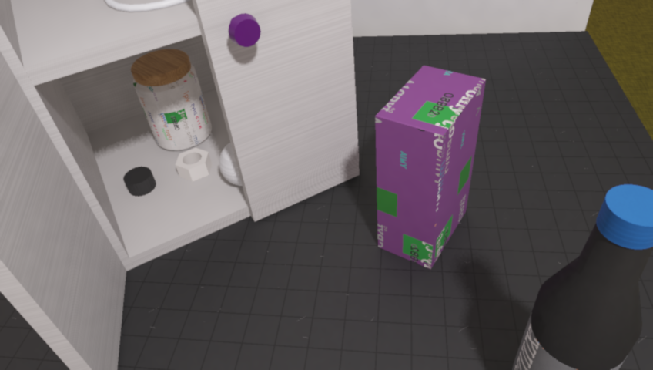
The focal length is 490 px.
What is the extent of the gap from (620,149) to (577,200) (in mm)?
121

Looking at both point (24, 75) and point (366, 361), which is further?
point (366, 361)

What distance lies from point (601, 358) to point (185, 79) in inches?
20.83

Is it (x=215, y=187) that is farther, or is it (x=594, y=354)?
(x=215, y=187)

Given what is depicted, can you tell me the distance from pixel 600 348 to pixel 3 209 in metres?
0.38

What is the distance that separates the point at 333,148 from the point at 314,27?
0.500 ft

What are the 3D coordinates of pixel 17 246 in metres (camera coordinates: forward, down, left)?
(0.330, 0.041, 0.208)

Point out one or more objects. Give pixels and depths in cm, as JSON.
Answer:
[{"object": "box", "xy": [426, 162], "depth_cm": 42.4}, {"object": "nut", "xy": [195, 169], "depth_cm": 61.7}, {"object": "cap", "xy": [139, 181], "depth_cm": 60.2}, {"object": "jar", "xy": [172, 99], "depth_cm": 61.8}]

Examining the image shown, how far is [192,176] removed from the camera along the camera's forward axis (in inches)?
24.42

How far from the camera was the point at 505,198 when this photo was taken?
0.58m

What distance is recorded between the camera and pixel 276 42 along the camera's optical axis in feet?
1.52

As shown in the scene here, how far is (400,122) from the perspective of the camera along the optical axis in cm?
41.3

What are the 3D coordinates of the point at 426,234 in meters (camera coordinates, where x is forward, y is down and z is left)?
(0.481, 0.049, -0.099)

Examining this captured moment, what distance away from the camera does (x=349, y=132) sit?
0.58 meters

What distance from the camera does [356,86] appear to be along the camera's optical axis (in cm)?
79.2

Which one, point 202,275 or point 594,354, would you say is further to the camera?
point 202,275

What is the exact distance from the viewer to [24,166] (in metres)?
0.36

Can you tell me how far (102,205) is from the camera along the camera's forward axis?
501mm
